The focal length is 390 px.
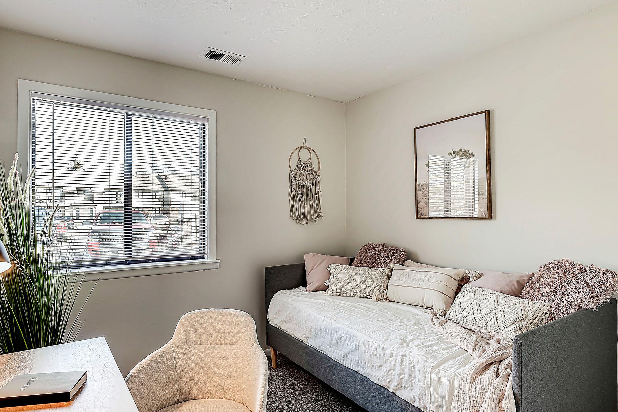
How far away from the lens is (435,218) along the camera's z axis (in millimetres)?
3272

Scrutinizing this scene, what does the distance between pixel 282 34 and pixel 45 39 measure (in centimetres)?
161

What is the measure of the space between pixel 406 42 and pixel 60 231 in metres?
2.72

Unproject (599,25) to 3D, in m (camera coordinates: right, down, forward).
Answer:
(1.69, -1.05, 2.35)

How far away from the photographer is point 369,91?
3.84 m

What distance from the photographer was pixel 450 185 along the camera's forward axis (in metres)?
3.14

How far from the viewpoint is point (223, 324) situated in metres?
1.93

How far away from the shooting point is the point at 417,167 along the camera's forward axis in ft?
11.1

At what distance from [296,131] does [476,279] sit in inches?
81.5

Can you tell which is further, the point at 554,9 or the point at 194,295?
the point at 194,295

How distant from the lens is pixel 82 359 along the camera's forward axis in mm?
1593

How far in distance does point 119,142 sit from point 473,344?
271 centimetres

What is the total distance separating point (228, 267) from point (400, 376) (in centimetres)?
179

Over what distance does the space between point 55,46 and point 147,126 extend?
782 millimetres

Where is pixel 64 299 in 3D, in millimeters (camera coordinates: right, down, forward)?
(-1652, 633, 2613)

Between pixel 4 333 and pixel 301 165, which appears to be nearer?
pixel 4 333

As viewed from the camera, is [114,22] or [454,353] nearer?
[454,353]

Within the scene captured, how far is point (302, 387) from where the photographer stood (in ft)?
9.67

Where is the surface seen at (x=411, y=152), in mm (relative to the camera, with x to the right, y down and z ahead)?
(888, -469, 3475)

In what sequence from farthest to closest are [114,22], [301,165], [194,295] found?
[301,165], [194,295], [114,22]

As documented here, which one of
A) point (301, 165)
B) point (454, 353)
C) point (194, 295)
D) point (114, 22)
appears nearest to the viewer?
point (454, 353)

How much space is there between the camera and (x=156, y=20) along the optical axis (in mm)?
2377

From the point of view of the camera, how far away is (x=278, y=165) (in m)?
3.71
